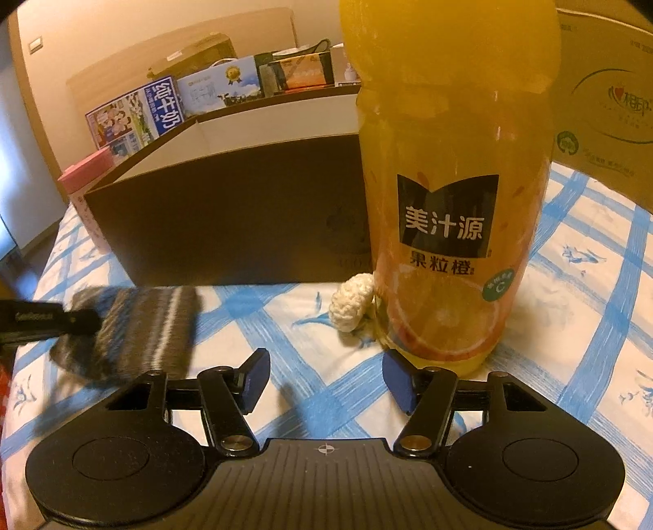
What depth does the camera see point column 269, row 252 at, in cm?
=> 22.7 centimeters
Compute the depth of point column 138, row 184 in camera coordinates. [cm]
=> 19.1 centimeters
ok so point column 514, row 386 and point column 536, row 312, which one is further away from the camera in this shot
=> point column 536, row 312
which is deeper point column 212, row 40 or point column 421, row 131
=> point column 212, row 40
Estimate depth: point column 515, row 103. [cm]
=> 6.9 centimeters
